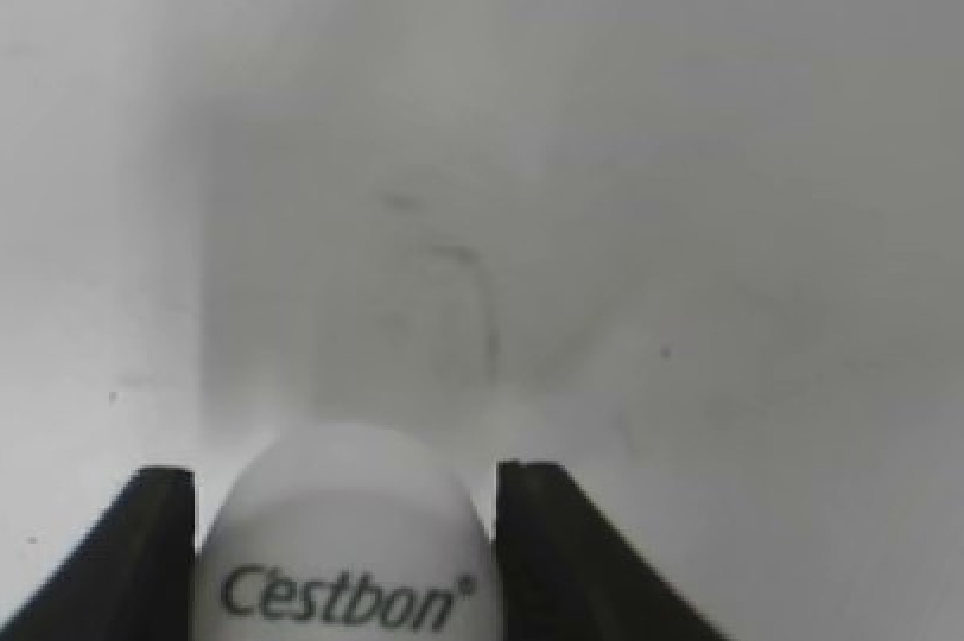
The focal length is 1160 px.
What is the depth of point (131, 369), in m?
0.130
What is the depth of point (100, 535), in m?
0.101
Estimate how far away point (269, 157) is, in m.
0.121
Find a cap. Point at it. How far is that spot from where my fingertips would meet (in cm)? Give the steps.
Where the fingertips would meet: at (350, 555), depth ~ 12.1 cm
Cap: at (350, 630), depth ~ 11.0 cm
Ahead = object depth - fingertip depth = 11.0 - 12.1 = -1.1 cm
Right of the fingertips ~ 0.0 cm
Down from the fingertips ~ 0.5 cm
Distance = sqrt(ahead**2 + right**2 + down**2) = sqrt((-1.1)**2 + 0.0**2 + 0.5**2) = 1.2 cm
